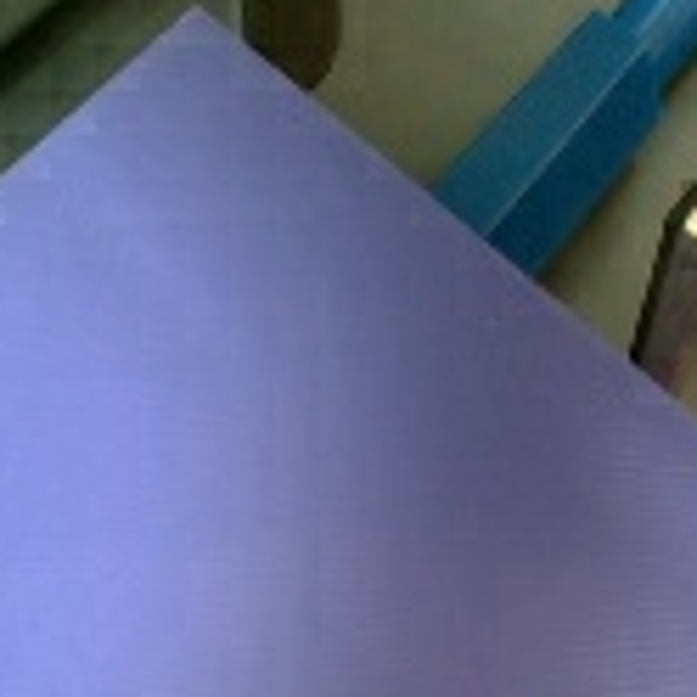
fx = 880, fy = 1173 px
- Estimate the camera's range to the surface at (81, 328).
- 8.9 cm
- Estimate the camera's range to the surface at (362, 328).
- 8.7 cm
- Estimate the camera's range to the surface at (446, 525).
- 7.7 cm
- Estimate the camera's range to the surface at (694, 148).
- 17.3 cm
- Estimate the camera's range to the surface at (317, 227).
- 9.3 cm
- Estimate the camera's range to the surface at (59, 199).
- 9.7 cm
